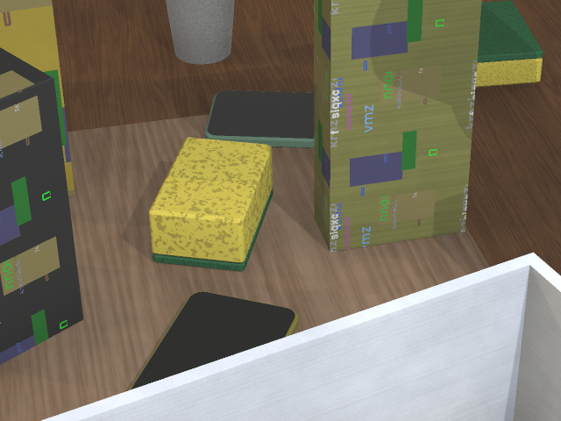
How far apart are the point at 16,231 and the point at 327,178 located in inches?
8.07

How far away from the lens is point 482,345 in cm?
68.5

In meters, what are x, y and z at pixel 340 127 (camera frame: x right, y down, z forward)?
(0.037, -0.051, 0.836)

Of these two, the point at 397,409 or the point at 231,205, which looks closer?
the point at 397,409

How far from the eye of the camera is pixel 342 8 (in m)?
0.791

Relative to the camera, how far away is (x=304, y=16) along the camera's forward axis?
3.865ft

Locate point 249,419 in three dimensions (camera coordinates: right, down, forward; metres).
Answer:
(-0.014, 0.097, 0.633)

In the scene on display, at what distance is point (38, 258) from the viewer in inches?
30.91

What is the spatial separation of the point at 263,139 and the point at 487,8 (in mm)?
251

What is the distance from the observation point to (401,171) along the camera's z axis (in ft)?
2.835

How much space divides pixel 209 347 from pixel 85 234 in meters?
0.156

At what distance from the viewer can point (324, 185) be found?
0.873 m

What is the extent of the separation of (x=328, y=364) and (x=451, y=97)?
261 millimetres

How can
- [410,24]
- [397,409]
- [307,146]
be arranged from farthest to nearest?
[307,146]
[410,24]
[397,409]

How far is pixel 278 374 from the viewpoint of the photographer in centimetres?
62.7

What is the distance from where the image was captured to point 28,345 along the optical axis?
2.651 ft

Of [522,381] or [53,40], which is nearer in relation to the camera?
[522,381]

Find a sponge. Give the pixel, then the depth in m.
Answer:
[212, 204], 0.863 m
